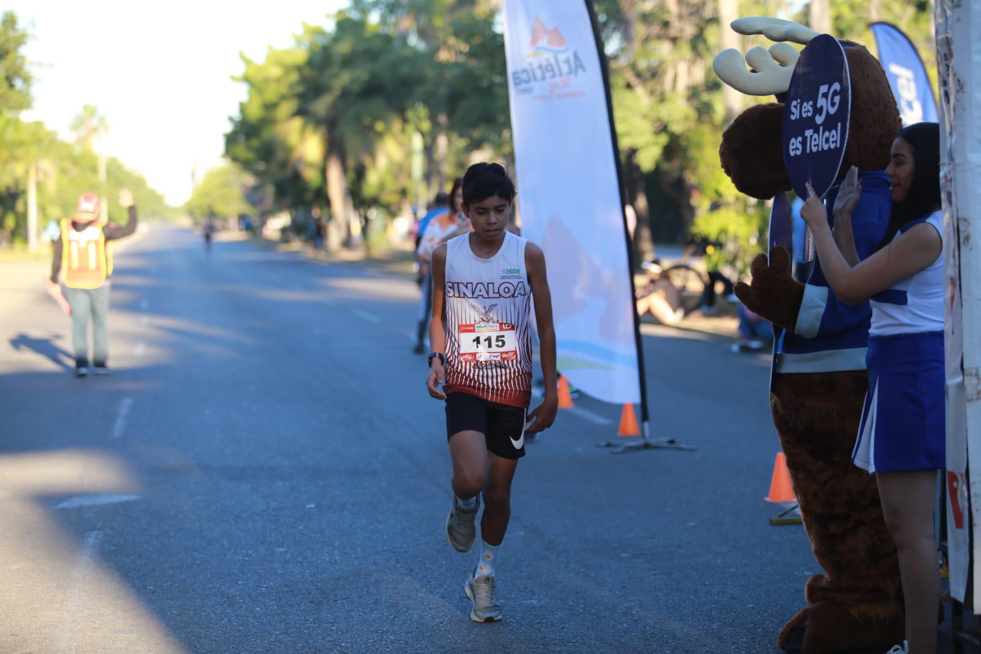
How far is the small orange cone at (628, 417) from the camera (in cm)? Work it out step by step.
Opposite edges: (629, 403), (628, 437)
Actual size ~ 26.1 cm
Apparent size = sqrt((629 - 628)**2 + (437 - 403)**2) = 34 px
Focal length ~ 1170 px
Distance = focal length * actual size / apparent size = 1170 * 26.1 / 34 = 898.1 cm
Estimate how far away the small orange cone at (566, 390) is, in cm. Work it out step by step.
Opposite edges: (564, 376), (566, 408)
Actual size ~ 28.7 cm
Apparent size = sqrt((566 - 564)**2 + (408 - 376)**2) = 32 px
Distance = focal length * actual size / apparent size = 1170 * 28.7 / 32 = 1049.3 cm
